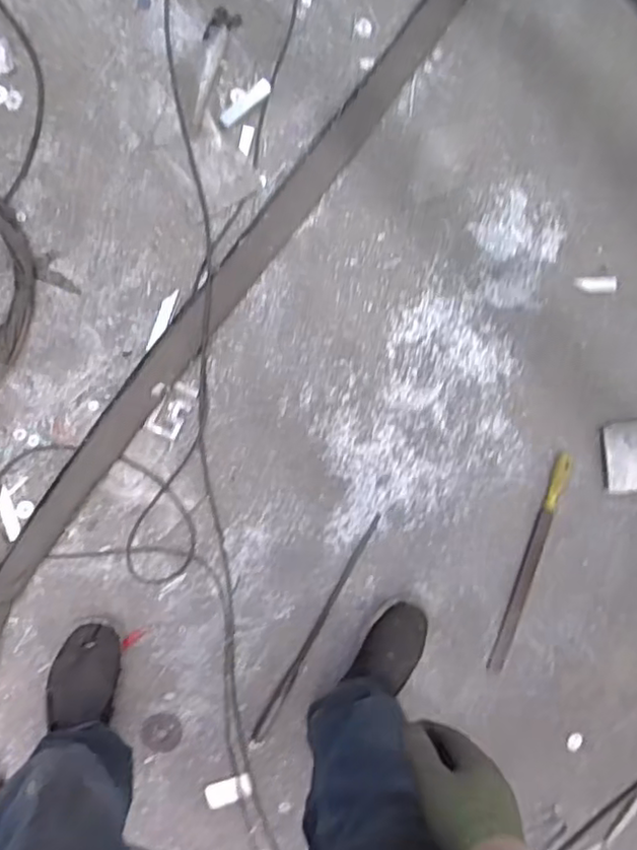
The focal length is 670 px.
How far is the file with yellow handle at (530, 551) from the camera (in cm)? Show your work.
Edges: (567, 452), (493, 673)
True span ≈ 40.5 cm
Span in the image = √((567 − 493)² + (673 − 452)²) = 233 px
Depth = focal length × true span / span in the image = 670 × 40.5 / 233 = 116.5 cm
